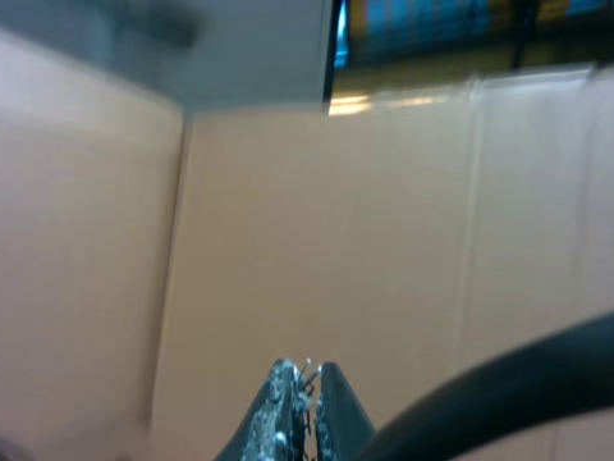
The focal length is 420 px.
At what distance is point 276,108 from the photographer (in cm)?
84.6

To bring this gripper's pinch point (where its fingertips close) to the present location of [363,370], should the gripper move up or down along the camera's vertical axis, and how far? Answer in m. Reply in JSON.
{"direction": "down", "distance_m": 0.196}

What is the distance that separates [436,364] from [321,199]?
1.108 ft

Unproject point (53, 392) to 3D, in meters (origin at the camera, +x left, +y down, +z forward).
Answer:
(0.550, 0.351, 0.905)

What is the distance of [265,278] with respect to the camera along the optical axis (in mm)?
827

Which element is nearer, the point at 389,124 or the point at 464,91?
the point at 464,91

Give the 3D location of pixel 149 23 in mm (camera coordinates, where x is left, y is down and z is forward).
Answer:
(1236, -1620, 3253)

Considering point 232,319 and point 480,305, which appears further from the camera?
point 232,319

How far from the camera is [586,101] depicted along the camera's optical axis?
0.518 metres

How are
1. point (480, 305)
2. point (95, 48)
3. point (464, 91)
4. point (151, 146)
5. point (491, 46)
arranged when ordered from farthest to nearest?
point (95, 48) → point (491, 46) → point (151, 146) → point (464, 91) → point (480, 305)

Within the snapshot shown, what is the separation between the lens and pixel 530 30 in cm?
244.6

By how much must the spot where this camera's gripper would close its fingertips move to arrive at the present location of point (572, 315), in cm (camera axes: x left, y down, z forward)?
(-33.1, 7.2, 41.4)

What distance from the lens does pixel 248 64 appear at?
3.515 m

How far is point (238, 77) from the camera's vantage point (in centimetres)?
349.7

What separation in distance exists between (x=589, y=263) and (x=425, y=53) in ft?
9.143

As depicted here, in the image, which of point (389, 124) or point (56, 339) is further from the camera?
point (56, 339)

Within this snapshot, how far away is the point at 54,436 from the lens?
0.901 metres

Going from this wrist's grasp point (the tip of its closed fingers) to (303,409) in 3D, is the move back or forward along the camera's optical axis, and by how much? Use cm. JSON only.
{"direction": "back", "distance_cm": 2.4}

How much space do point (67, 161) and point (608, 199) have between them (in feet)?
3.225

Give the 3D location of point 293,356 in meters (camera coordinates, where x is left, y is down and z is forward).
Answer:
(0.024, 0.234, 0.771)

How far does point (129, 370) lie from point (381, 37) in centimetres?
297.3

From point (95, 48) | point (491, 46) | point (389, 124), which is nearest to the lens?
point (389, 124)

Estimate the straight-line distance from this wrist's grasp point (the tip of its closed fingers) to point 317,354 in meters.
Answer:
0.669

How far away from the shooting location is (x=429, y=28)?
2.908m

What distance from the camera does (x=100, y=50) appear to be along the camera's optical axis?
3.031 meters

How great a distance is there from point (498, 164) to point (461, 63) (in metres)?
2.512

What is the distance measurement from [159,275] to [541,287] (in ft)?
2.890
